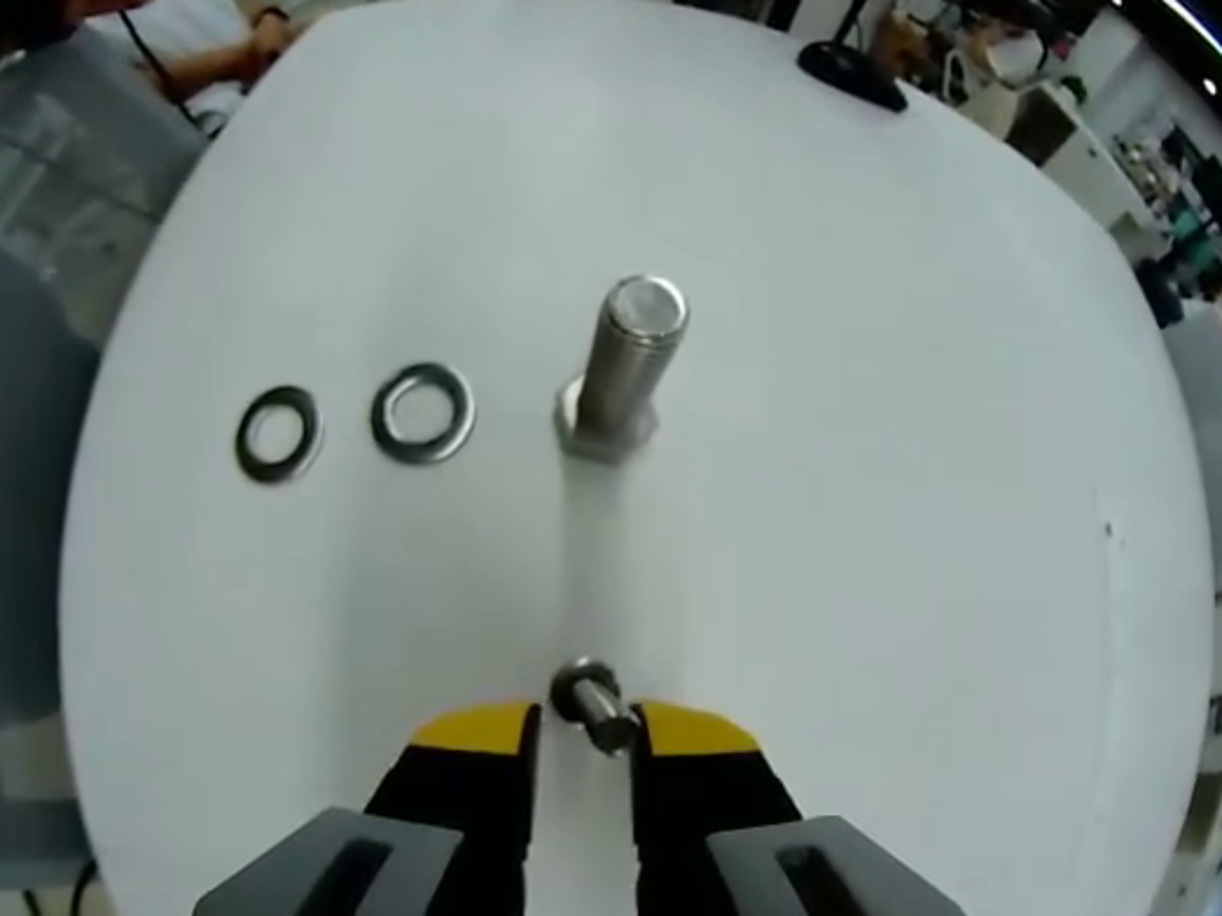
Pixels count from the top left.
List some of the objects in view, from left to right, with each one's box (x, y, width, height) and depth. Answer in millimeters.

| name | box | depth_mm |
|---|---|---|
| metal washer | [234, 386, 88, 98] | 156 |
| metal washer | [369, 362, 108, 103] | 160 |
| large metal bolt | [556, 276, 133, 187] | 135 |

